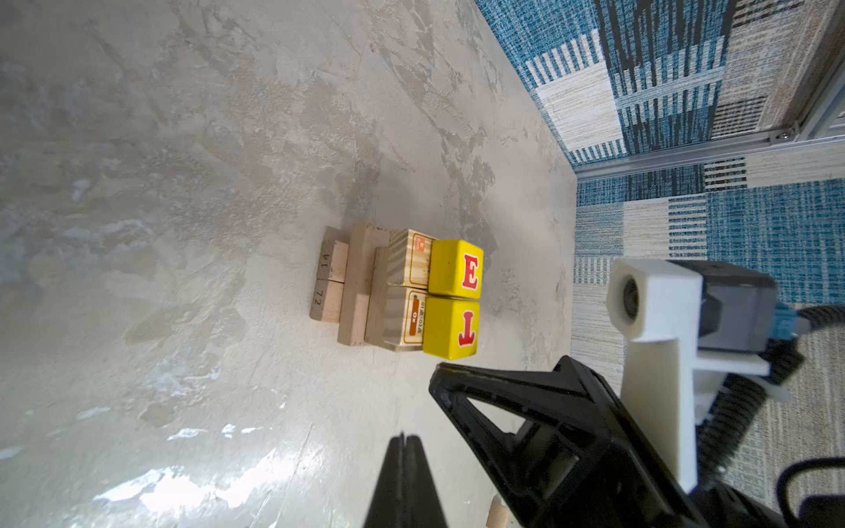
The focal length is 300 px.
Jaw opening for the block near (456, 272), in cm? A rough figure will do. 3 cm
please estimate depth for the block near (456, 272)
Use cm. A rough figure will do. 16 cm
